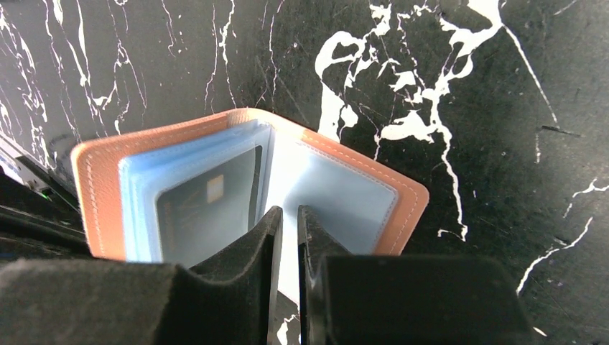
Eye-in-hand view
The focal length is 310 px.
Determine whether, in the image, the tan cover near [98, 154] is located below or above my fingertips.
above
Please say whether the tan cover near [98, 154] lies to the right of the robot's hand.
no
